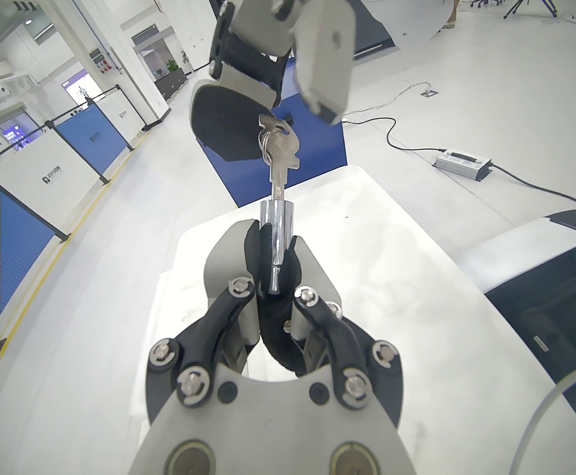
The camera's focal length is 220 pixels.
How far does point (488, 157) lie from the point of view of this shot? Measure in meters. 1.240 m
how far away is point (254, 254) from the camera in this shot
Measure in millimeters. 113 mm
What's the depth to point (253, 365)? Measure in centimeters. 36.1 cm
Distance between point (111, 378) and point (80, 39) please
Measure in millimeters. 5944 mm
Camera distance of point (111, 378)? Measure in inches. 44.9 in
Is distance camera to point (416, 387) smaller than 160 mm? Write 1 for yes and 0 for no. 0
